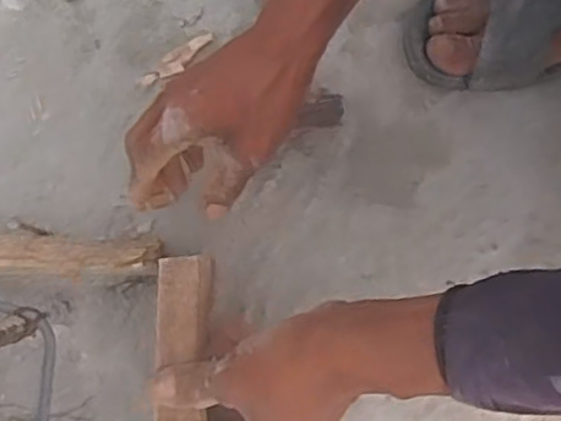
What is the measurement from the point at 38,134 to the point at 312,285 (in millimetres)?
240

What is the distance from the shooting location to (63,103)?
54.9 centimetres

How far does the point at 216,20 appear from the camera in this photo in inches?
22.42

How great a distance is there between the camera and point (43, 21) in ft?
1.82

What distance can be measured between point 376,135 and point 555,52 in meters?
0.15

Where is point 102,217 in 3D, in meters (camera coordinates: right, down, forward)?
(-0.133, 0.005, 0.531)

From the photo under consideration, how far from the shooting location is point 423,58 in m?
0.57

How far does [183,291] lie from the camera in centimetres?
46.5

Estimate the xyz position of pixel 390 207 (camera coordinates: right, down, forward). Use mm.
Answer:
(84, -3, 564)

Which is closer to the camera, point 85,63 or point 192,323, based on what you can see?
point 192,323

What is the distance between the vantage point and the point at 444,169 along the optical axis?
576mm

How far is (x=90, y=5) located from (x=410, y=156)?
0.29m

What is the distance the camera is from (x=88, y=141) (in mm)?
543

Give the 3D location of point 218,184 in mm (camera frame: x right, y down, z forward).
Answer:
(-40, -17, 462)

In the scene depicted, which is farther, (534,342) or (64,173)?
(64,173)

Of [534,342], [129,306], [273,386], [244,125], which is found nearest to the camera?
[534,342]

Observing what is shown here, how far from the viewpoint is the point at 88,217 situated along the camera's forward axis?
53.1cm

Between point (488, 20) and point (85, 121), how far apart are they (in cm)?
32.3

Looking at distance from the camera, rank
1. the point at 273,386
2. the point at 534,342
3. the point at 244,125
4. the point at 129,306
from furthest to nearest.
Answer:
the point at 129,306 → the point at 244,125 → the point at 273,386 → the point at 534,342

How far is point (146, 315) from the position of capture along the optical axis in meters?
0.52

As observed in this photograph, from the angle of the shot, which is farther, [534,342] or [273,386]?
[273,386]

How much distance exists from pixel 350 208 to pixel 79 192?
0.21m

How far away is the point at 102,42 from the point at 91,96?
0.05 metres
